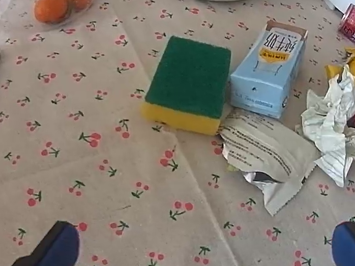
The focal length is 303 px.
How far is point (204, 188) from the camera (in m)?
0.227
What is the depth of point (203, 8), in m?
0.356
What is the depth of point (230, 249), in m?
0.203
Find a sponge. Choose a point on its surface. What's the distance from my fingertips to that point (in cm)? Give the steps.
Where the fingertips would meet: at (203, 219), depth: about 13.1 cm
Sponge: at (188, 84), depth: about 23.5 cm
Forward = object depth - fingertip depth = 23.5 - 13.1 = 10.4 cm
Right of the fingertips: about -1.2 cm
Down from the fingertips: about -7.8 cm
Straight-line distance = sqrt(forward^2 + right^2 + down^2) = sqrt(10.4^2 + (-1.2)^2 + (-7.8)^2) = 13.1 cm
